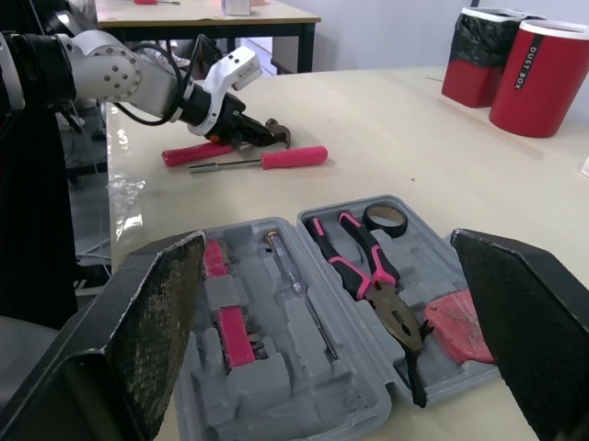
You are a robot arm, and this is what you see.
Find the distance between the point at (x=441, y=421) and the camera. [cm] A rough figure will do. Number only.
22
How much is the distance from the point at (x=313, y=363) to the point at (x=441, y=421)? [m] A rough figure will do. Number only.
0.09
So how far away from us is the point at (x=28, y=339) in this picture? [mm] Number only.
334
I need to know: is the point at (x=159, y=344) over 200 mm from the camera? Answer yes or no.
No
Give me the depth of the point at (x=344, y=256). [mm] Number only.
317
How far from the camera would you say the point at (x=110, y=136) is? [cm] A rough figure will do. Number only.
50
